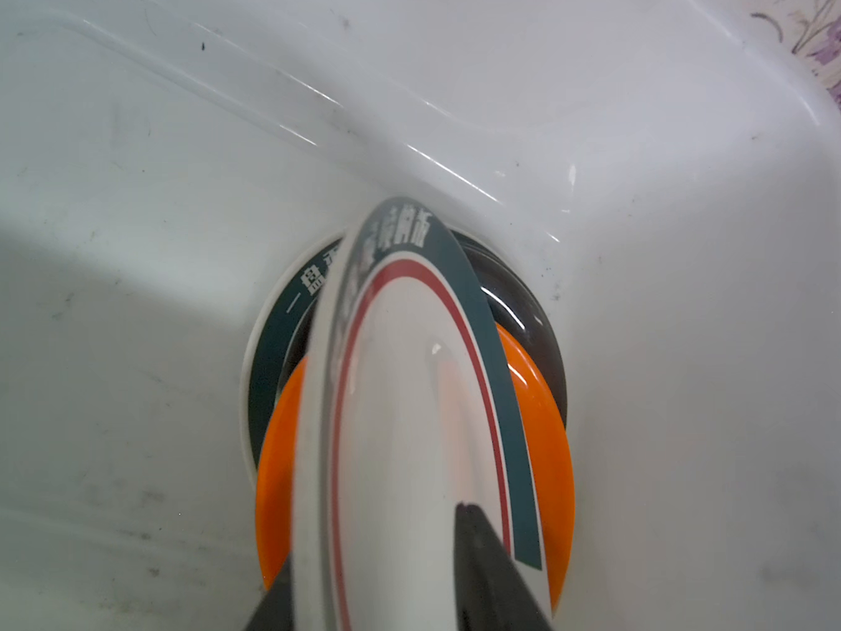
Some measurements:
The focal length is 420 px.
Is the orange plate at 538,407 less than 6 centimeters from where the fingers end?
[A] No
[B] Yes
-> [A] No
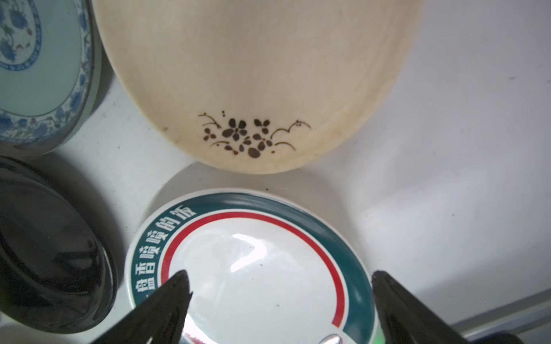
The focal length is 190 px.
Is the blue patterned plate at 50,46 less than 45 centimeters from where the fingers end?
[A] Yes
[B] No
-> [A] Yes
